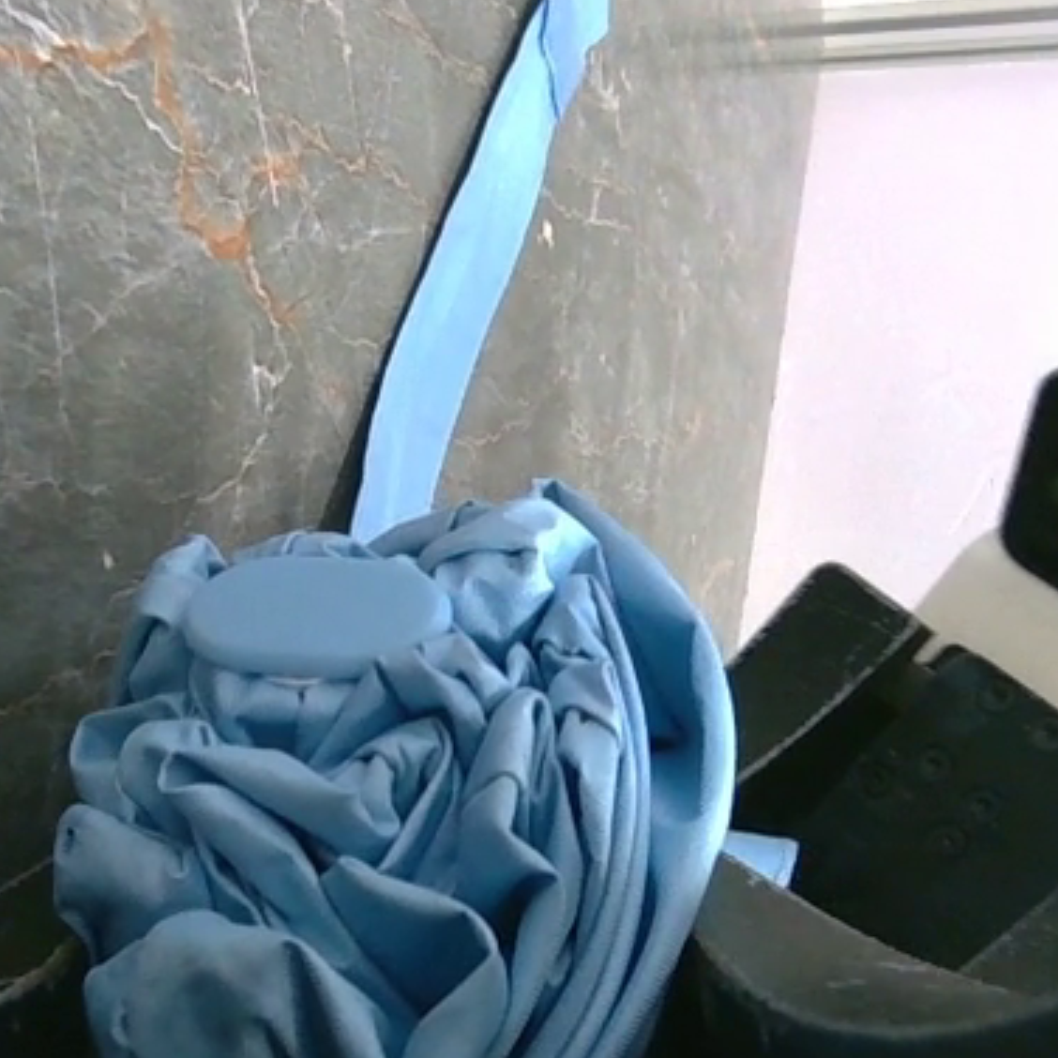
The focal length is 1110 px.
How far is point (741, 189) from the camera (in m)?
0.494
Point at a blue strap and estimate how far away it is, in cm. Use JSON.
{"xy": [488, 223], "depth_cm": 21.5}
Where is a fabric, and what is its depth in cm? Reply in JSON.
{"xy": [381, 907], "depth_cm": 8.1}
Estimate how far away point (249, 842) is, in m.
0.084
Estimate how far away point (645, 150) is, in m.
0.329
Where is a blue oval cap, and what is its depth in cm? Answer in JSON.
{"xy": [305, 617], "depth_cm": 9.5}
